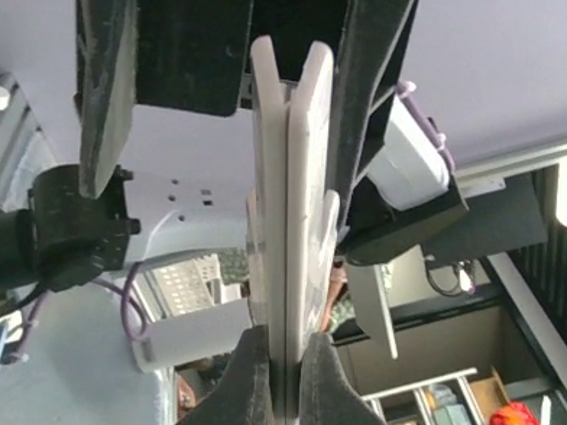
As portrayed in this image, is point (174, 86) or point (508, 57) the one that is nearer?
point (174, 86)

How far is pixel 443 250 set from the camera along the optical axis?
1.077m

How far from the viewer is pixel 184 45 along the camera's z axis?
0.769ft

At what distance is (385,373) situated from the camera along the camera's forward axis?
15.422ft

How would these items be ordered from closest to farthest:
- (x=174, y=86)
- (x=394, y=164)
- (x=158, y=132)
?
1. (x=174, y=86)
2. (x=394, y=164)
3. (x=158, y=132)

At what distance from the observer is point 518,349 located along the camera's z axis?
459.6 cm

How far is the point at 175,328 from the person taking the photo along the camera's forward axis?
2.950ft

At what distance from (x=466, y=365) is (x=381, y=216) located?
4463 mm

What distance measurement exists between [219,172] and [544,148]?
471 millimetres

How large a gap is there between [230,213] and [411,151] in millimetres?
157

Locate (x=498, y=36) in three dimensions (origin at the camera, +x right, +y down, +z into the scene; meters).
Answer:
(0.275, -0.224, 0.806)

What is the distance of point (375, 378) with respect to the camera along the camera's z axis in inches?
184.68

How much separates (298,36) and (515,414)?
4008 millimetres

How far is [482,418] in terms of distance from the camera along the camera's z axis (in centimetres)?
404.1

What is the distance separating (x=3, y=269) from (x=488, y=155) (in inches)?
26.91

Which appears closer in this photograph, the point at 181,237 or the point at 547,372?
the point at 181,237

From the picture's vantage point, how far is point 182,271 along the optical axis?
3.745ft

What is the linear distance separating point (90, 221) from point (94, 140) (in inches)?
12.44

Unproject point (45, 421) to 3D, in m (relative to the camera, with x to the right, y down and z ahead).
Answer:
(-0.226, 0.199, 0.580)

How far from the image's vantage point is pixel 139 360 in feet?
2.933

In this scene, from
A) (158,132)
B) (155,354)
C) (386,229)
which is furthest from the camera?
(155,354)

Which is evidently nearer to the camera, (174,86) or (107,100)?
(107,100)

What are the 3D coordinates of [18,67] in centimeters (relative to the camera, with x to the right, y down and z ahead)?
(-31.3, -17.1, 75.3)
